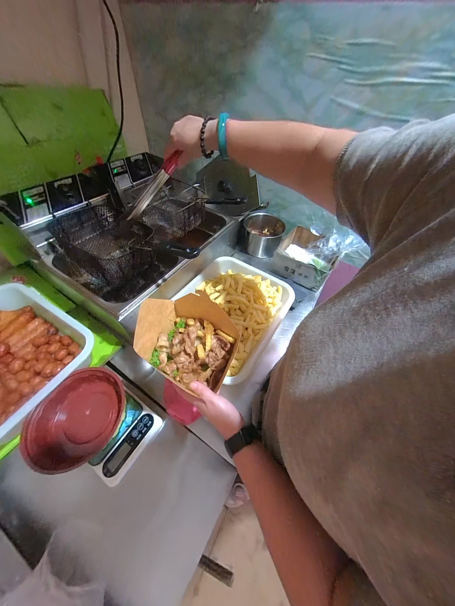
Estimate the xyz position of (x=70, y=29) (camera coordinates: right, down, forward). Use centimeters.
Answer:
(-49.3, -86.3, 60.5)

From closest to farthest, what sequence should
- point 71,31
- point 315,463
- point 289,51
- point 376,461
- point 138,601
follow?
1. point 376,461
2. point 315,463
3. point 138,601
4. point 289,51
5. point 71,31

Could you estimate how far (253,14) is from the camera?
1.658 feet

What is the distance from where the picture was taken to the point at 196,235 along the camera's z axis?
0.810 metres

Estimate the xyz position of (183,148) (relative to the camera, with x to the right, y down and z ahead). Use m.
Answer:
(-0.092, -0.324, 0.403)

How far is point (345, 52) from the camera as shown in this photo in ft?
1.491

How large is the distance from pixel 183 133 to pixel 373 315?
1.524 ft

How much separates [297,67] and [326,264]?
0.586m

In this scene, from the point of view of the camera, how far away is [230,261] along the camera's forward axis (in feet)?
2.231

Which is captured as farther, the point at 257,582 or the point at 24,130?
the point at 257,582

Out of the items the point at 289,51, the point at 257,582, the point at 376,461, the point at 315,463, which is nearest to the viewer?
the point at 376,461

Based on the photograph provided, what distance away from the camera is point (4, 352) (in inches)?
19.13

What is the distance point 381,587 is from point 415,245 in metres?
0.258

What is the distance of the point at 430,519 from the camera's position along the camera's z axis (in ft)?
0.367

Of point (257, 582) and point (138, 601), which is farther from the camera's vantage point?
point (257, 582)

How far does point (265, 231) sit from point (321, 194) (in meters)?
0.604

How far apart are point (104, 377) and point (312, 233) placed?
851mm

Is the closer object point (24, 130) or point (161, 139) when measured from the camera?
point (24, 130)

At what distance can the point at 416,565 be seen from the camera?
111 mm

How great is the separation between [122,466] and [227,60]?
1091 millimetres

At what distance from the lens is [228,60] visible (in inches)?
22.61

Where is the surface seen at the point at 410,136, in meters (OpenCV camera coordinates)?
(0.190, -0.173, 0.200)

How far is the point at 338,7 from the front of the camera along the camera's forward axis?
43.5 cm
